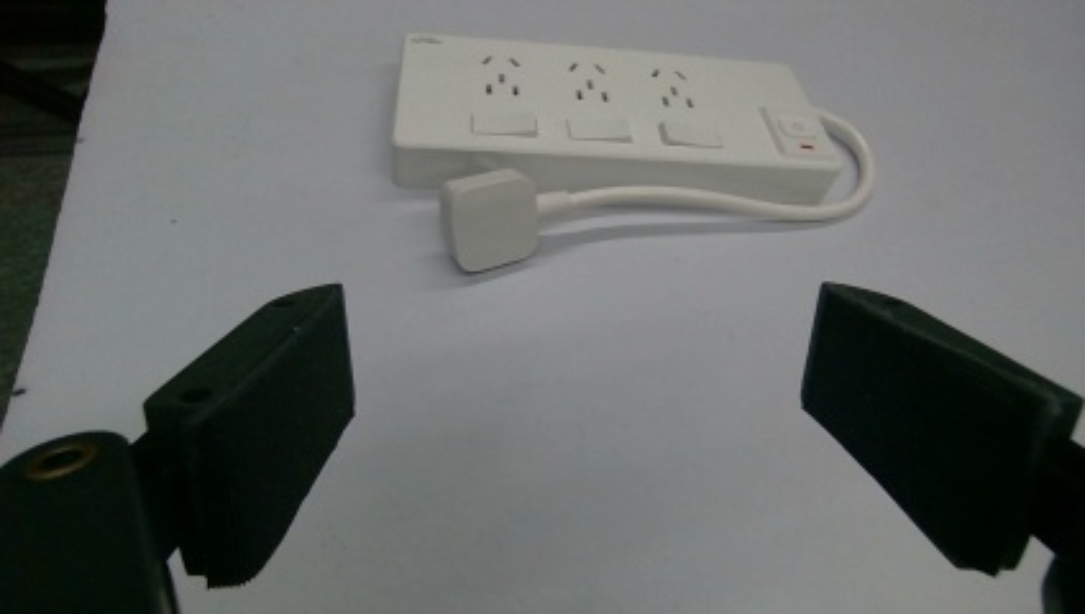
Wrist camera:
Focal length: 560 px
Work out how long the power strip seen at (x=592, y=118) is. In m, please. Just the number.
0.208
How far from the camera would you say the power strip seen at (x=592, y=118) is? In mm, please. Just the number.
261
